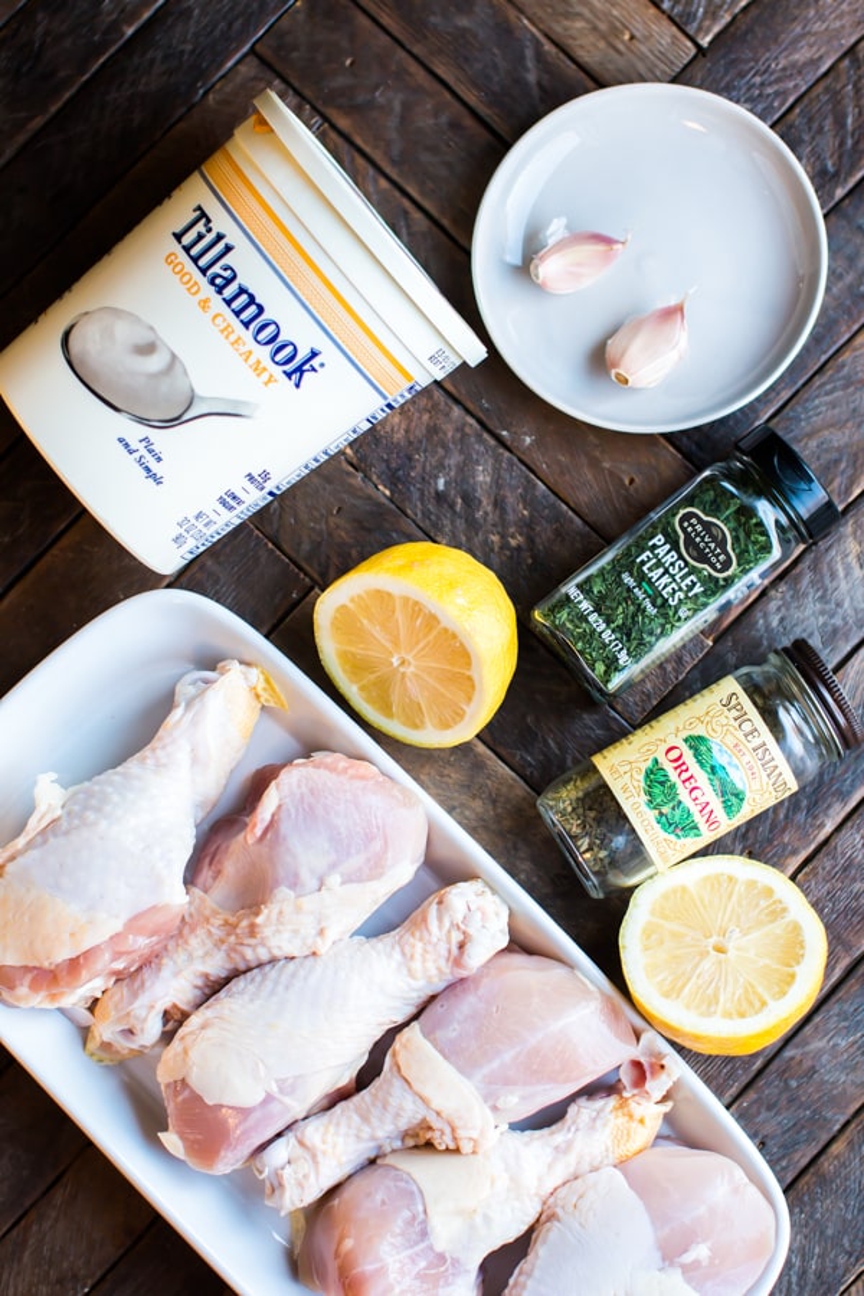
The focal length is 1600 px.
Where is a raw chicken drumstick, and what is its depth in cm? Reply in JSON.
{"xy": [461, 1073], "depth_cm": 54.1}
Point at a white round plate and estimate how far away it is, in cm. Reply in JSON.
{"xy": [673, 251], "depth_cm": 57.2}
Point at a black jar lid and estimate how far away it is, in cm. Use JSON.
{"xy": [791, 480], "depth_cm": 53.9}
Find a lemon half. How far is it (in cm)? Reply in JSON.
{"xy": [722, 954], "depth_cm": 54.9}
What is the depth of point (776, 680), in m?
0.564
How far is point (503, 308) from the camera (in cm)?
57.3
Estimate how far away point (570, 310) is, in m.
0.573
